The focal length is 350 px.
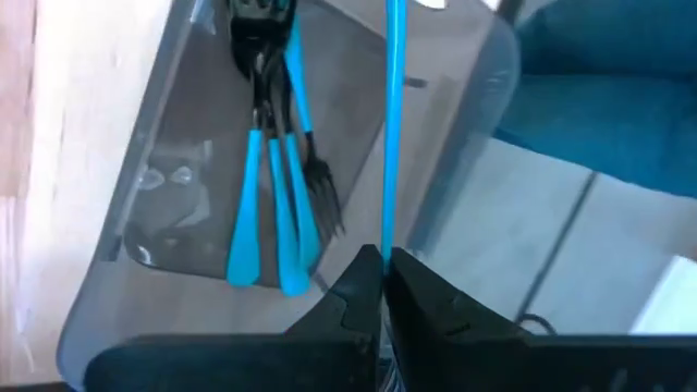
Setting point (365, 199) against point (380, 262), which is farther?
point (365, 199)

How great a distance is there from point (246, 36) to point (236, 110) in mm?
40

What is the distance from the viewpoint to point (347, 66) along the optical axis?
21.0 centimetres

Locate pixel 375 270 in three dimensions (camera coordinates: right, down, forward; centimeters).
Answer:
(0.6, 1.7, 8.6)

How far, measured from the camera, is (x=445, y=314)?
65 mm

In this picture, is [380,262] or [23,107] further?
[23,107]

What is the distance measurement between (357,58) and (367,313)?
180 mm

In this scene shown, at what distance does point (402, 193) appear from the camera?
0.263 m

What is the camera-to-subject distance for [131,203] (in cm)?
18.9

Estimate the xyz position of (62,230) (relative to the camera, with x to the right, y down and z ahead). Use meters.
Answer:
(-0.150, 0.016, 0.181)

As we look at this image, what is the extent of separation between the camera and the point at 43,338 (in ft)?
0.643

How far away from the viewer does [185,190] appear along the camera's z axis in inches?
7.81

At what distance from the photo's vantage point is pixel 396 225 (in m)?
0.270

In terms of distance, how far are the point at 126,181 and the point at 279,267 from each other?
0.103m

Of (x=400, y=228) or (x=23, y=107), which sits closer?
(x=23, y=107)

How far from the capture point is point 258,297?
0.798 ft

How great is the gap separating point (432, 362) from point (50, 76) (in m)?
0.195

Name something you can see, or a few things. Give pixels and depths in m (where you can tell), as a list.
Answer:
- thin teal handle (389,233)
- grey tray (164,219): 0.199 m
